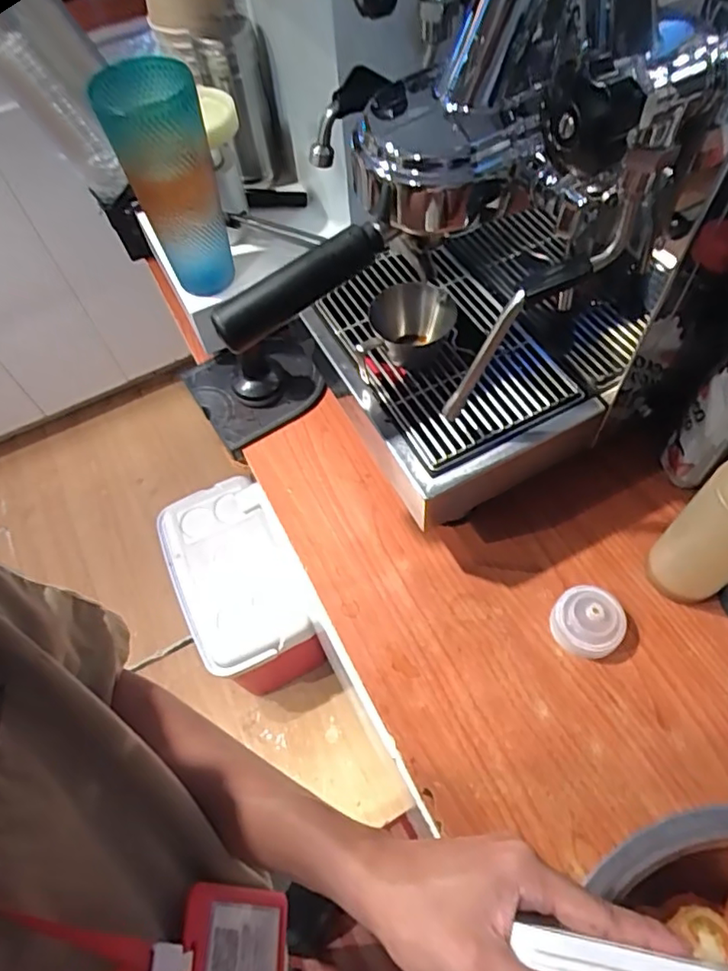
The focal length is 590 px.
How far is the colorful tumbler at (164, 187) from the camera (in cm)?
53.3
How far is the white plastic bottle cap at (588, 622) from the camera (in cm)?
48.1
